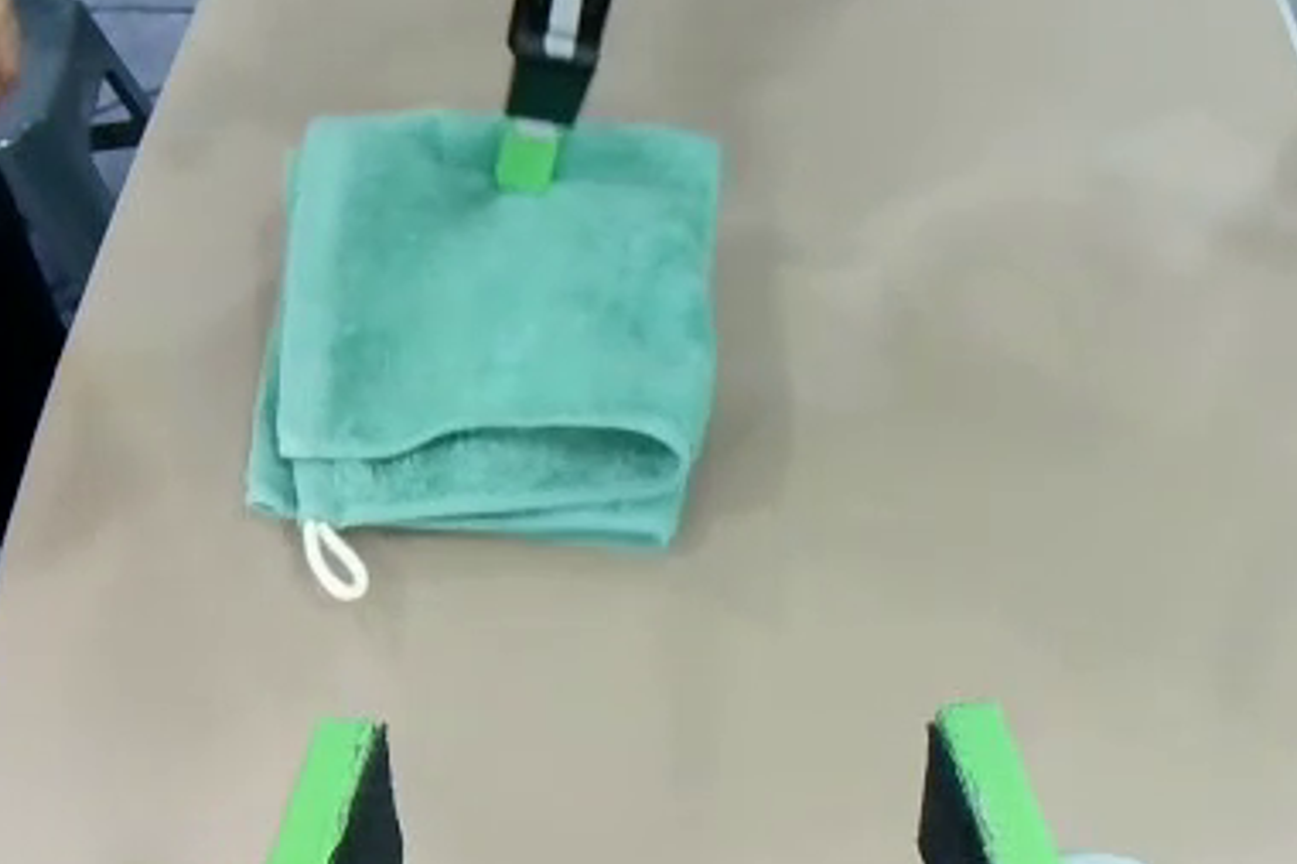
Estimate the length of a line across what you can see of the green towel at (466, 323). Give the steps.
True span ≈ 17.0 cm
Edge pixels: (280, 310), (712, 341)
Span in pixels = √((712 - 280)² + (341 - 310)²) = 433 px
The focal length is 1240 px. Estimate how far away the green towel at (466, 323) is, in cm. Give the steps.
Depth = focal length × true span / span in pixels = 1240 × 17.0 / 433 = 48.7 cm
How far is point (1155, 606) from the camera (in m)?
0.451
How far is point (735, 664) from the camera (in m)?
0.442
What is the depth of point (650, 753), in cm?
42.6
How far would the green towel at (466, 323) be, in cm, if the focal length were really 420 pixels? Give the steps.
Depth = focal length × true span / span in pixels = 420 × 17.0 / 433 = 16.5 cm
